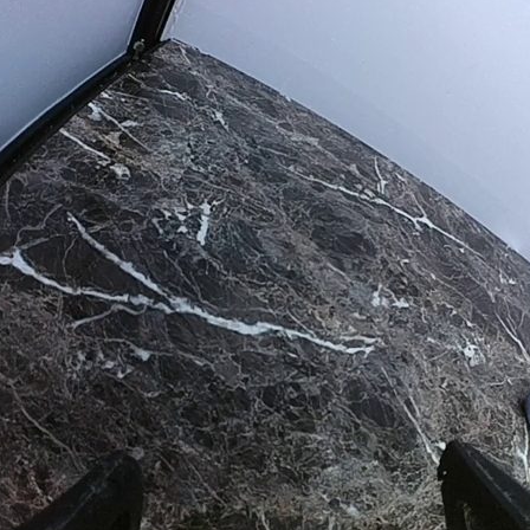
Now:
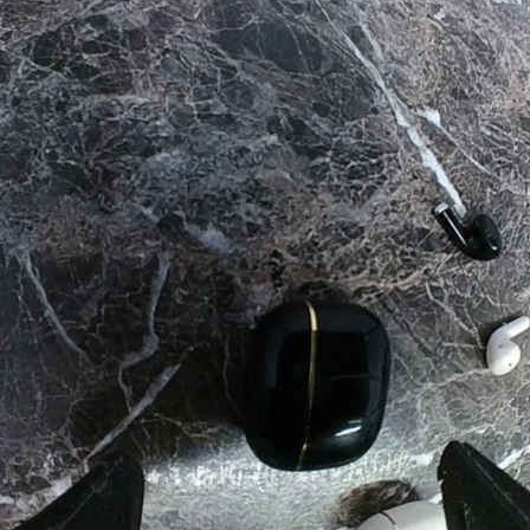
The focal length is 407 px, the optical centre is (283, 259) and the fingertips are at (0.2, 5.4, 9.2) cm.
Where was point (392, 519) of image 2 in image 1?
out of view
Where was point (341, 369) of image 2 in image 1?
out of view
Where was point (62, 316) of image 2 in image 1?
out of view
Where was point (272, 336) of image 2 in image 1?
out of view
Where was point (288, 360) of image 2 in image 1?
out of view
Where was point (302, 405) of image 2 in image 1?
out of view
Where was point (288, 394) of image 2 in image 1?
out of view
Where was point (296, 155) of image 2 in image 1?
[385, 470]
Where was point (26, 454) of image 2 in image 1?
out of view
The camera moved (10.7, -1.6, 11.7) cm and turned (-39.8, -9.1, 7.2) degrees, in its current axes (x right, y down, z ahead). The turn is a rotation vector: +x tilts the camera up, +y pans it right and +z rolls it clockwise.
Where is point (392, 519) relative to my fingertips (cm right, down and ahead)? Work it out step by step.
Match in image 1: out of view, so can't triangulate
Depth by eye ≈ 12.6 cm
Right of the camera ≈ 4.0 cm
Down from the camera ≈ 9.7 cm
From the fingertips = (right, down, depth) - fingertips = (4.0, 9.7, 12.6) - (0.2, 5.4, 9.2) = (3.8, 4.3, 3.4) cm
If I closed now, would that point be between the fingertips? no
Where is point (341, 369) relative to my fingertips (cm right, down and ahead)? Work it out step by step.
Match in image 1: out of view, so can't triangulate
Depth by eye ≈ 10.9 cm
Right of the camera = (x - centre x) * depth / focal length = (341 - 283) * 10.9 / 407 = 1.6 cm
Down from the camera = (y - centre y) * depth / focal length = (369 - 259) * 10.9 / 407 = 2.9 cm
From the fingertips = (right, down, depth) - fingertips = (1.6, 2.9, 10.9) - (0.2, 5.4, 9.2) = (1.4, -2.5, 1.7) cm
If I closed now, would that point be between the fingertips? no
